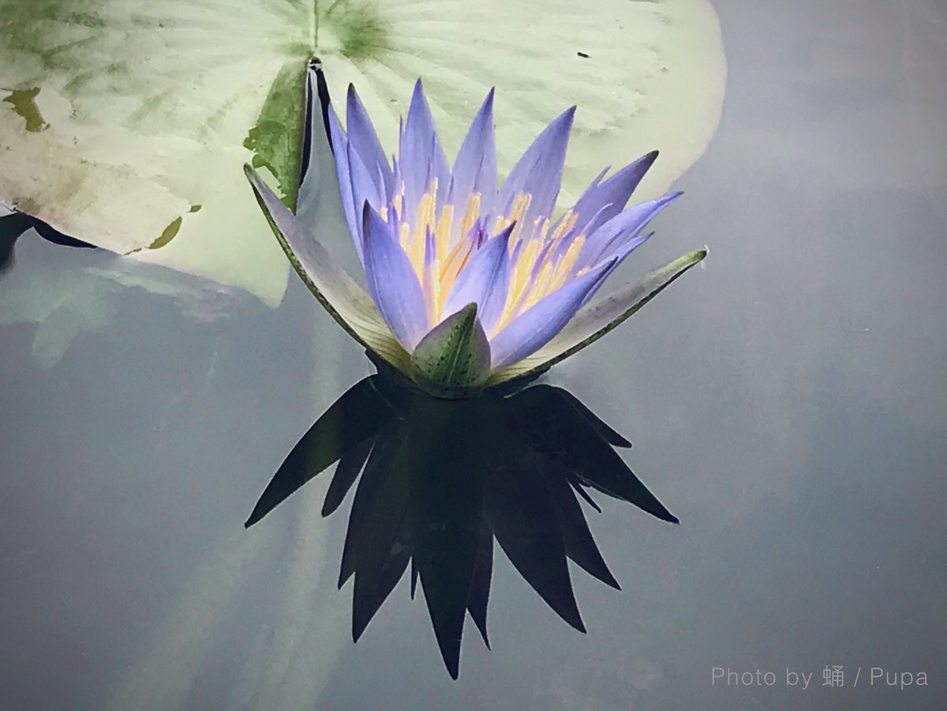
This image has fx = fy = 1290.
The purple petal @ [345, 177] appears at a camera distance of 0.35 m.
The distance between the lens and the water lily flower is 0.35 m.
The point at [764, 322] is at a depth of 0.42 m.
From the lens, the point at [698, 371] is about 0.40 m away.
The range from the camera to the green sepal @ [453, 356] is 0.35 m.
